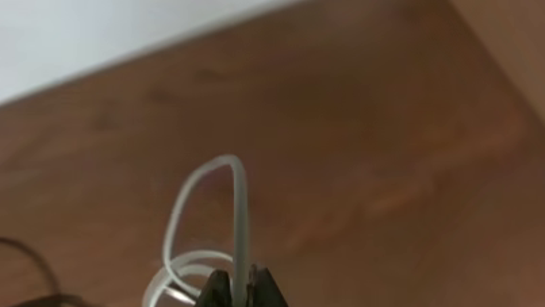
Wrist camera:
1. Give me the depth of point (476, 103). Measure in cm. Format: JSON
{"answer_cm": 62.3}
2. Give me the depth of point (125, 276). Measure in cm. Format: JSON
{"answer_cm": 52.4}
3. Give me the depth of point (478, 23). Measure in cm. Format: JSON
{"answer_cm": 66.4}
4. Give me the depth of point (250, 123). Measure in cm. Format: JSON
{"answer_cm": 60.7}
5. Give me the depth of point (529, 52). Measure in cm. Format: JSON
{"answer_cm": 60.1}
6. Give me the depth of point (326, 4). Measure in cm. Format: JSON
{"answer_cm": 68.8}
